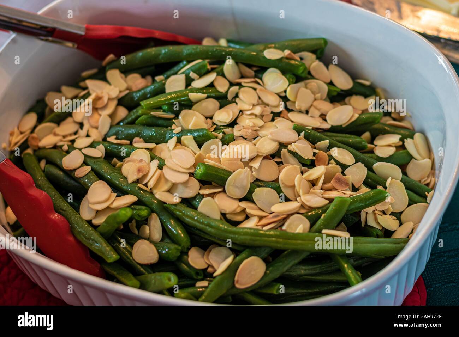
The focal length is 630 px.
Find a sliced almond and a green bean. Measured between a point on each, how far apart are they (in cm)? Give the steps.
Sliced almond: pixel (249, 272), depth ≈ 31.4 cm
Green bean: pixel (284, 237), depth ≈ 31.6 cm
Gap in the image plane ≈ 2.5 cm
Depth gap = 31.6 - 31.4 = 0.2 cm
Distance = √(gap in the image plane² + depth gap²) = √(2.5² + 0.2²) = 2.5 cm
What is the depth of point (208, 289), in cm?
31.2
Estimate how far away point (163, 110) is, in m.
0.382
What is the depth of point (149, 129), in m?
0.376
